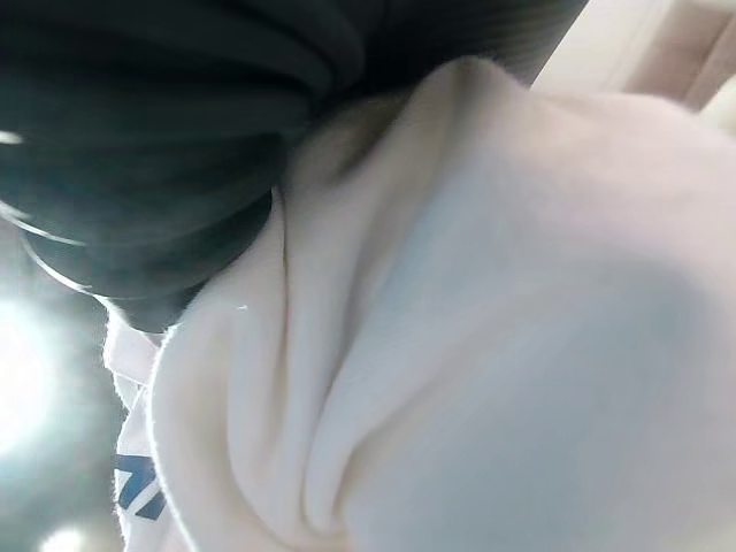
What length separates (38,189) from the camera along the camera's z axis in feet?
0.21

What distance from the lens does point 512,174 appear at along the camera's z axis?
8.4cm

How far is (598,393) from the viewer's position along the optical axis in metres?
0.08

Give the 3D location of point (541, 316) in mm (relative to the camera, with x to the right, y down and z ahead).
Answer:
(43, 6, 82)

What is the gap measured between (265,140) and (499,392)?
7.3cm

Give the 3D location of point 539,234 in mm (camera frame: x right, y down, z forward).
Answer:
(42, -13, 82)

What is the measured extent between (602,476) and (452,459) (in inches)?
1.23

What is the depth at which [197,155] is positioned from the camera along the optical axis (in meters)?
0.07

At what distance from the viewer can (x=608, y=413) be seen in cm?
7.9

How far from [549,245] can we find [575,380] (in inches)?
1.19

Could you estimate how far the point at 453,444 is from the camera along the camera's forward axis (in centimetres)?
8.4

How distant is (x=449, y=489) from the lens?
8.5 centimetres

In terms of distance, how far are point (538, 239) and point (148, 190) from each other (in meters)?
0.08

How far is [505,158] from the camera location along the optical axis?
84 millimetres

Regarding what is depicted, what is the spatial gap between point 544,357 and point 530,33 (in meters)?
0.07

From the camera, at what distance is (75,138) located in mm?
55

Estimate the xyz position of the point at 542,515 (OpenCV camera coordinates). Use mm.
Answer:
(43, 50, 81)
